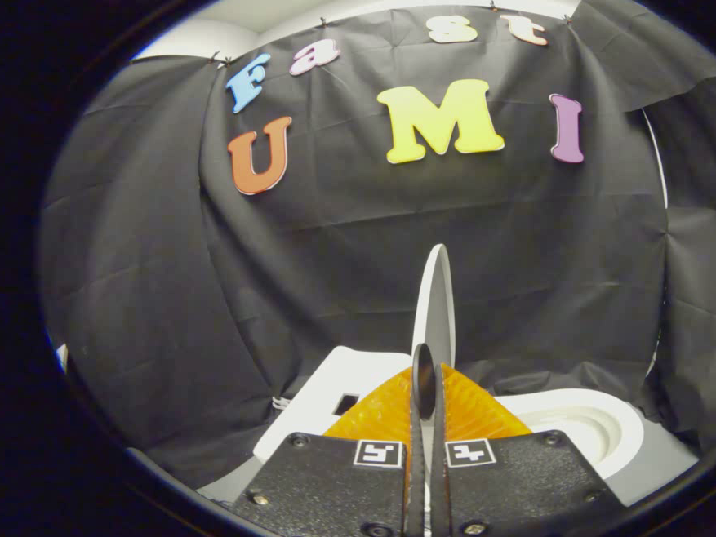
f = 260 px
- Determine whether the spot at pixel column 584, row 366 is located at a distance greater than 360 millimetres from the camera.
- Yes
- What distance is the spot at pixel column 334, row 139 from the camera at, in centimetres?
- The depth is 86.0 centimetres.
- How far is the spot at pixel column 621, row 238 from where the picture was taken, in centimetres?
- That's 61.4 centimetres.
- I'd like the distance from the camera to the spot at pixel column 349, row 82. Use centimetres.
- Around 76.4 centimetres.
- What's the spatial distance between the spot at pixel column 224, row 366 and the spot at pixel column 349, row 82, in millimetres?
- ~1445 millimetres
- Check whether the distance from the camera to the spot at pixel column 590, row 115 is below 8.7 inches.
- No
